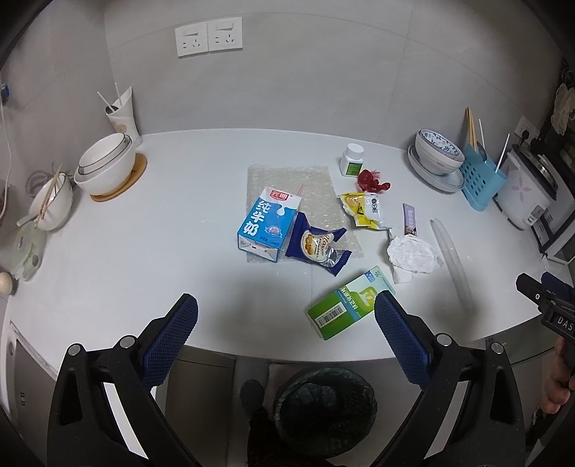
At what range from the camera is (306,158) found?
486mm

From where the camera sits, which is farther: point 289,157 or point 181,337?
point 289,157

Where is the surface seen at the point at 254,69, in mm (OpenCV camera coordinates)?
(-74, -397, 414)

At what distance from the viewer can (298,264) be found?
0.330 metres

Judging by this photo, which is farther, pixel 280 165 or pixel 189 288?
pixel 280 165

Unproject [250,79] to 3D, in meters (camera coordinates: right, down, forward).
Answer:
(-0.084, -0.382, 0.435)

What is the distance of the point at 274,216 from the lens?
1.047 ft

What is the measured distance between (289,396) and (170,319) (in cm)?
56.8

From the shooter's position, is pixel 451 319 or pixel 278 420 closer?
pixel 451 319

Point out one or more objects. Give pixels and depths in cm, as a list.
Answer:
- green box [345, 303]: 25.1 cm

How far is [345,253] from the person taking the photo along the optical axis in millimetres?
312

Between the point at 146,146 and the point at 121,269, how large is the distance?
40.7 centimetres

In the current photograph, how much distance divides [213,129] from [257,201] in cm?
37.6

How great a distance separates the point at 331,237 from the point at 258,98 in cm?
41.2

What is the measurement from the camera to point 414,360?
0.062 meters

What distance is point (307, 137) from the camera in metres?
0.542

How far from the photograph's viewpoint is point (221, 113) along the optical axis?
51.8 cm

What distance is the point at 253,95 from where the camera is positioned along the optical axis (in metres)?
0.473
